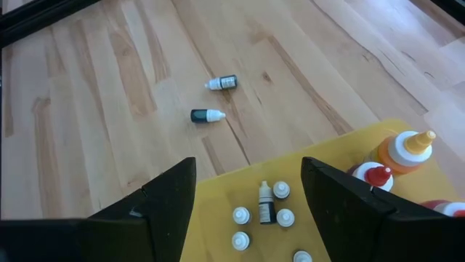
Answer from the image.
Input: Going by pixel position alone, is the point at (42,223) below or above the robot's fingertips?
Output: The point at (42,223) appears below the robot's fingertips in the picture.
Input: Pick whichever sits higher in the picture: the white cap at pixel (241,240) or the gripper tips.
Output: In the picture, the gripper tips appear higher than the white cap at pixel (241,240).
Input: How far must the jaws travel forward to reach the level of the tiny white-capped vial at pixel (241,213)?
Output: Estimated 10.7 cm.
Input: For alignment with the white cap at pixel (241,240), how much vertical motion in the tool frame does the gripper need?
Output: Estimate: 13.1 cm down.
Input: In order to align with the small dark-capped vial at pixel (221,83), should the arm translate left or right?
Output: Left, judging by the image.
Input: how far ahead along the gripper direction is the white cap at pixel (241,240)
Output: 8.6 cm from the fingertips.
